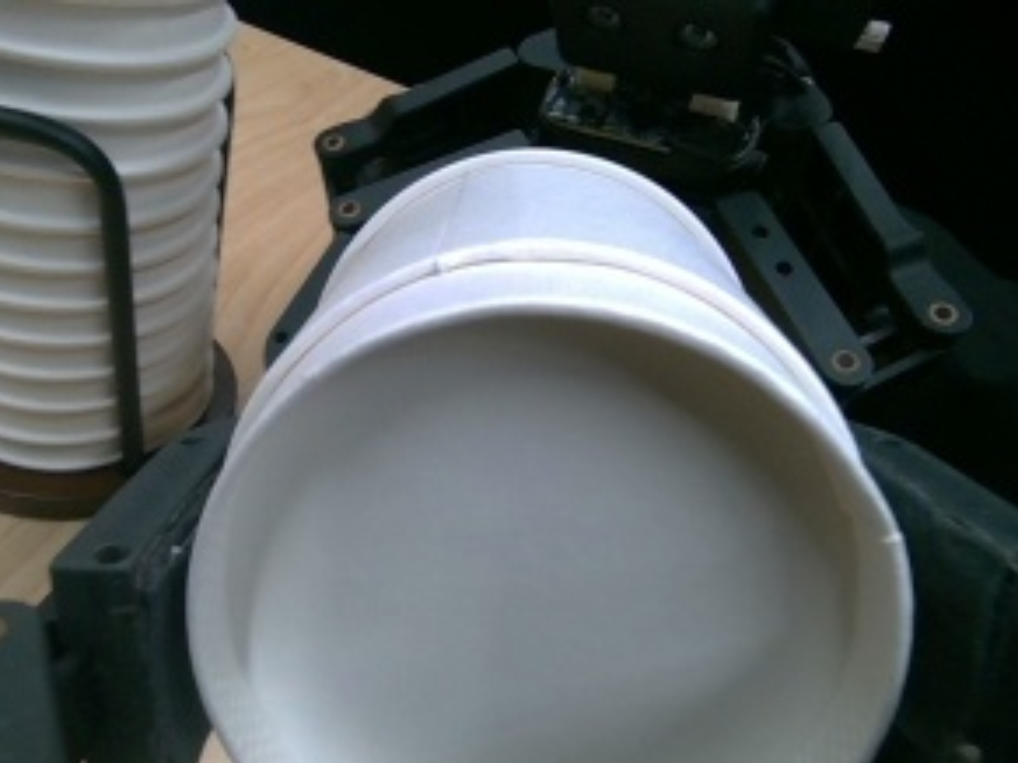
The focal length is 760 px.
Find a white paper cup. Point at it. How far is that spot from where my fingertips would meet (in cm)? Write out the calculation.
Where the fingertips would meet: at (513, 470), depth ≈ 11.4 cm
White paper cup: at (547, 603), depth ≈ 7.0 cm
Ahead = object depth - fingertip depth = 7.0 - 11.4 = -4.4 cm
Right of the fingertips ≈ -0.1 cm
Down from the fingertips ≈ 0.9 cm
Total distance = √(ahead² + right² + down²) = √((-4.4)² + (-0.1)² + 0.9²) = 4.5 cm
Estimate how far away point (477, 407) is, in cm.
6.4
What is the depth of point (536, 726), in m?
0.073
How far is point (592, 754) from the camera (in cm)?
7.4
